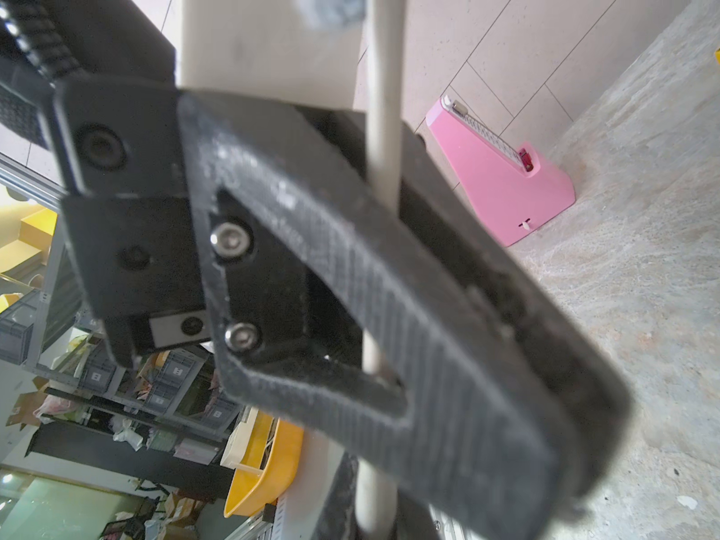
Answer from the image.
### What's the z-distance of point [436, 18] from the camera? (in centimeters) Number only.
48.2

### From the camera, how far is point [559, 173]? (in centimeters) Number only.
39.8

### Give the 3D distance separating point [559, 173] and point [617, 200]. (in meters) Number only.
0.083

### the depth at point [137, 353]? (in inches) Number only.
3.7

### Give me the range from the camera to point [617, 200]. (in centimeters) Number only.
33.6

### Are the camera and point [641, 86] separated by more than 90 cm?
No.

